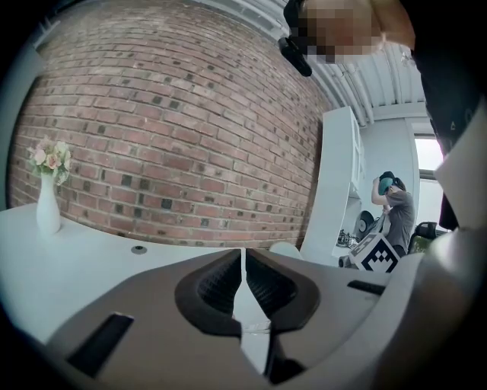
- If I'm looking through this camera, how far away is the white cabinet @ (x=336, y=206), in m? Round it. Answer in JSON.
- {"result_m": 0.69}
